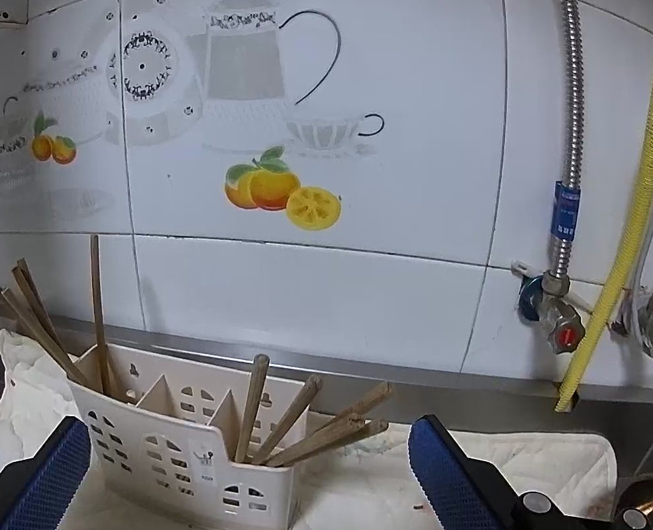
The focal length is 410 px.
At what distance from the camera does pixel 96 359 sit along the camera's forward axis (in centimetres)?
31.0

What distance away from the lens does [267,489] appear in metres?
0.268

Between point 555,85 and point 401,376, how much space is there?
29.7 cm

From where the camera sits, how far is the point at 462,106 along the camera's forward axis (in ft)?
0.978

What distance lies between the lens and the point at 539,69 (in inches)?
10.88

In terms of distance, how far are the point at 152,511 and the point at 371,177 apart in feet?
1.173

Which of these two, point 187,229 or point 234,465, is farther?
point 187,229

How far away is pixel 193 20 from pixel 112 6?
0.089 m

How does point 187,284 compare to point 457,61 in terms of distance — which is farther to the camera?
point 187,284

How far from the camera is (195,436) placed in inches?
9.85

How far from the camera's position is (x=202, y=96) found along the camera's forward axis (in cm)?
31.6

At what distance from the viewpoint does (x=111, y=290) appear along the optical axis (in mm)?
395

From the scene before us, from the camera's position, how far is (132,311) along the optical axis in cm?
40.0

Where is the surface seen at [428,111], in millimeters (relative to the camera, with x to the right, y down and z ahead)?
(85, -122, 303)

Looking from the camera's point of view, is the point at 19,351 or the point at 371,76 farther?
the point at 19,351

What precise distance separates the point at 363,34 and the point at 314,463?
15.44 inches

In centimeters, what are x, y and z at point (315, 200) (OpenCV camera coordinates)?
(-0.8, -5.4, 33.9)
